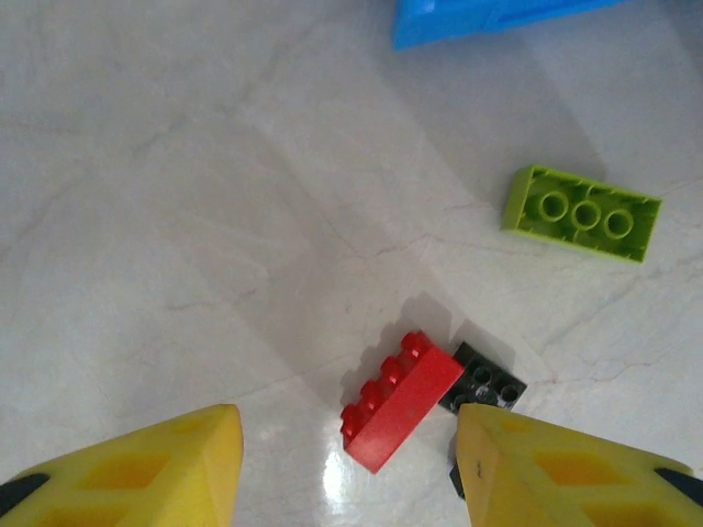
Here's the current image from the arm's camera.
[request] Treating the picture as a map oriented with north at the top, which is further south: the green lego at (555, 205) or the solid red lego at (421, 373)?
[reply] The solid red lego
[request] Along the image's horizontal, which way should someone push the solid red lego at (421, 373) to move it toward the green lego at (555, 205), right or left?
[reply] Right
[request] With x increasing to the right across the image, is the x-coordinate of the solid red lego at (421, 373) greater than that of the green lego at (555, 205)?
[reply] No
[request] If y counts upward from the bottom of the image, does min(y of the green lego at (555, 205), y of the solid red lego at (421, 373)) equal the y of the green lego at (555, 205)?
[reply] No
